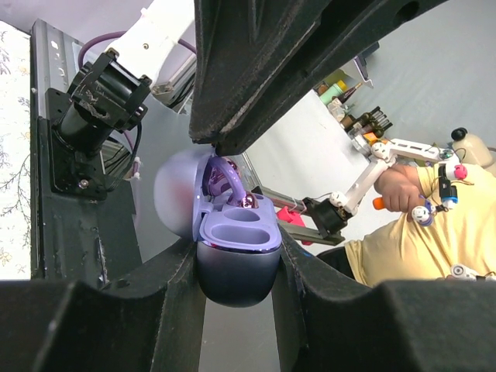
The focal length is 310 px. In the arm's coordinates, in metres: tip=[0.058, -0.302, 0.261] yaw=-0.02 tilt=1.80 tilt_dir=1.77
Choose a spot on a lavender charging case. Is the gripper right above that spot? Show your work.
Lavender charging case: pixel (238, 247)
Where the gripper would land: below the picture
Gap right in the picture ≈ -0.022 m
Gap up in the picture ≈ -0.051 m, after correcting for the viewing angle (in raw pixels, the point is above the landing spot)
Picture right, in the arm's axes = (cos(yaw), sin(yaw)) = (cos(-0.02), sin(-0.02)) = (1.000, -0.020)
Picture up, in the arm's axes = (-sin(yaw), cos(yaw)) = (0.020, 1.000)
Move = gap right · picture right + gap up · picture up = -0.022 · (1.000, -0.020) + (-0.051) · (0.020, 1.000) = (-0.023, -0.051) m
Goal = tip + move = (0.058, -0.302) + (-0.023, -0.051) = (0.035, -0.353) m
Length of the move = √((-0.023)² + (-0.051)²) = 0.056 m
Lined up (within 0.02 m)? 0.056 ≥ 0.02, so no
